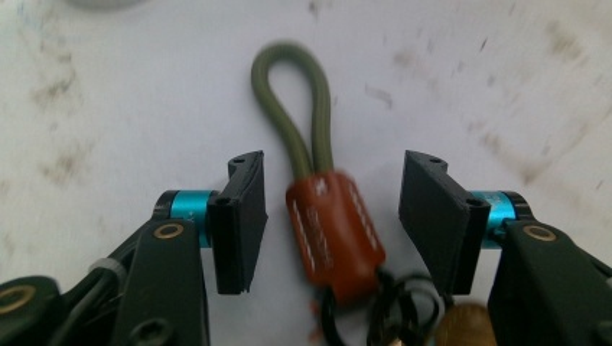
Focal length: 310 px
From where the camera is, is the spot at pixel x=361, y=224 the more distant one compared to the spot at pixel x=413, y=133? Yes or no? -> No
So how far away from us is the spot at pixel x=593, y=110 in this picture? A rough figure will do. Use a full sentence. -> The photo places the spot at pixel x=593, y=110 at a depth of 13 centimeters.
What's the range from the camera to the spot at pixel x=207, y=43? A rough figure will do. Use a full sentence. -> The camera depth at the spot at pixel x=207, y=43 is 14 centimeters.
Checking: how far is the spot at pixel x=593, y=110 from the spot at pixel x=361, y=224? A rough figure will do. Use a full sentence. -> The Euclidean distance from the spot at pixel x=593, y=110 to the spot at pixel x=361, y=224 measures 11 centimeters.
How far are the spot at pixel x=397, y=185 and the spot at pixel x=10, y=265 from each other? A rough figure will do. Use a full sentence. -> The spot at pixel x=397, y=185 and the spot at pixel x=10, y=265 are 13 centimeters apart.
